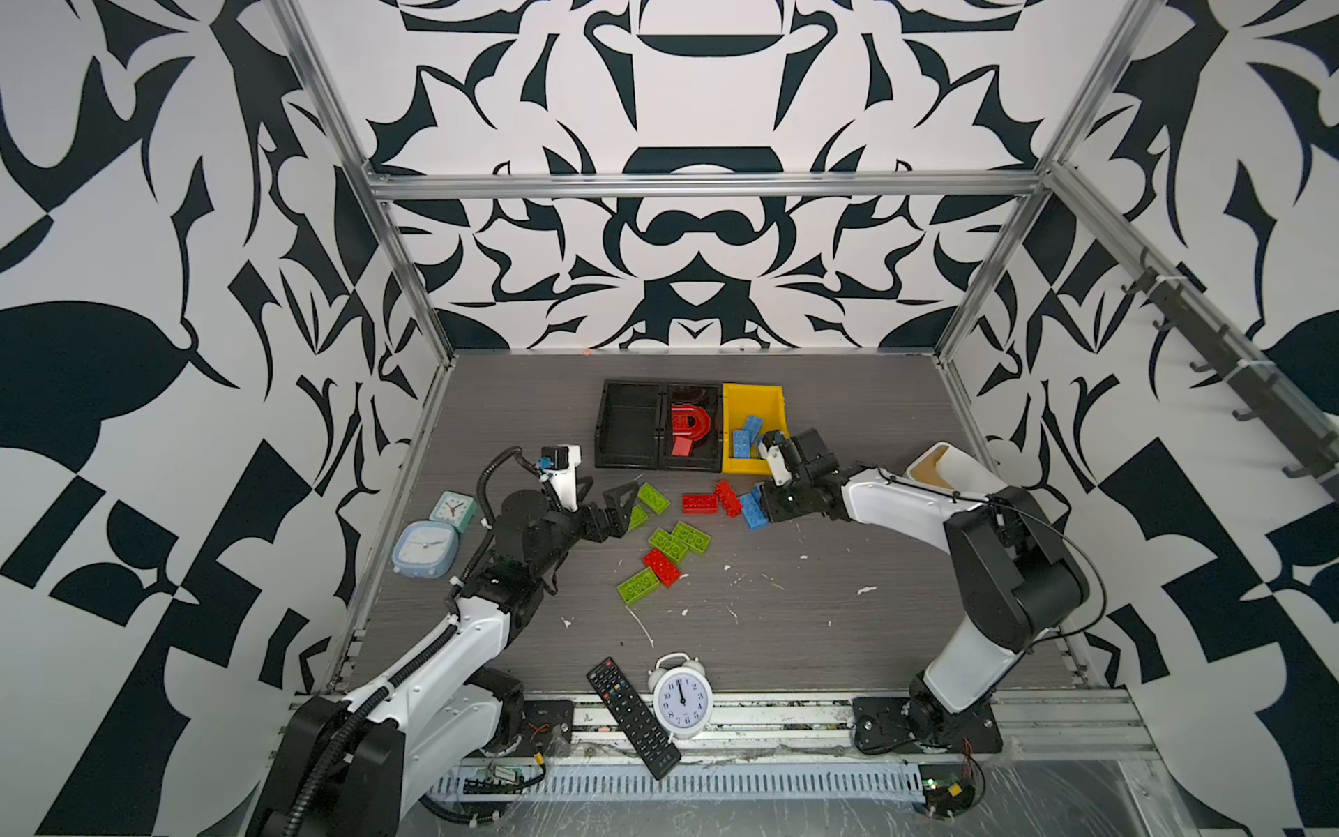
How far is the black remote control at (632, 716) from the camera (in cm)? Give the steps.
Opposite edges: (595, 662), (670, 770)
True span ≈ 17.6 cm
Span in pixels = √((670 - 595)² + (770 - 662)²) = 131 px
Focal length ≈ 530 px
Depth = focal length · true span / span in pixels = 530 · 17.6 / 131 = 71.2 cm
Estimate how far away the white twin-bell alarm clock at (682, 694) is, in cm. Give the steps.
Opposite edges: (652, 701), (712, 686)
True span ≈ 8.8 cm
Span in pixels = √((712 - 652)² + (701 - 686)²) = 62 px
Depth = focal length · true span / span in pixels = 530 · 8.8 / 62 = 75.2 cm
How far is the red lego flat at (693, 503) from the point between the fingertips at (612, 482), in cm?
20.9
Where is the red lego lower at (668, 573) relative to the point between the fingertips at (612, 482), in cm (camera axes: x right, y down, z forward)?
8.7, 16.2, 5.8
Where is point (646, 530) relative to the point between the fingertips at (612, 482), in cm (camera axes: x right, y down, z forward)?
4.7, 10.2, 11.5
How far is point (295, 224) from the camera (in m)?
0.795
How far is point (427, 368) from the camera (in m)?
1.252
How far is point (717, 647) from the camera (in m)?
0.831
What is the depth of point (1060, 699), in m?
0.794
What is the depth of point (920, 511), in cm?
57.0
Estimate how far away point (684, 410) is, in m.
1.120
